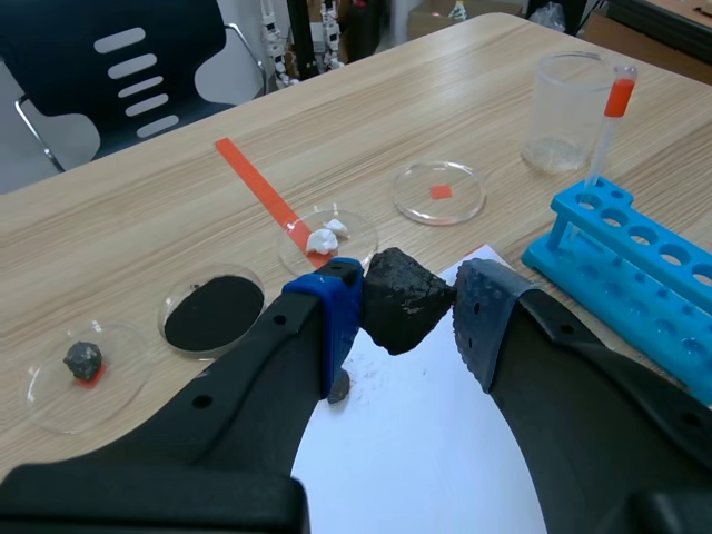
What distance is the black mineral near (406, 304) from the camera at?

Roughly 142 mm

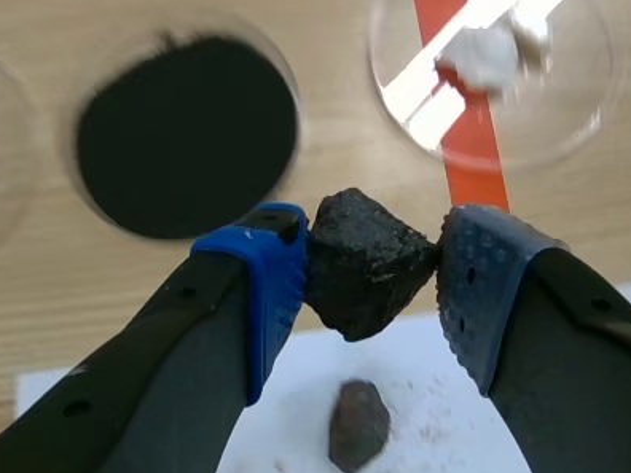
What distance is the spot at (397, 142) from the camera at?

Roughly 229 mm

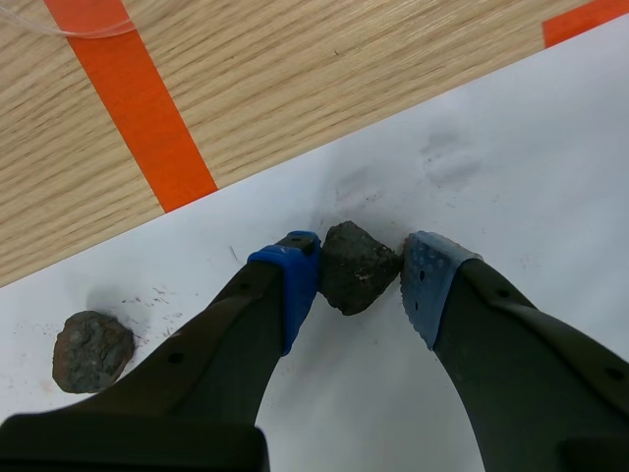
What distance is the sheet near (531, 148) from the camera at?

Roughly 106 mm

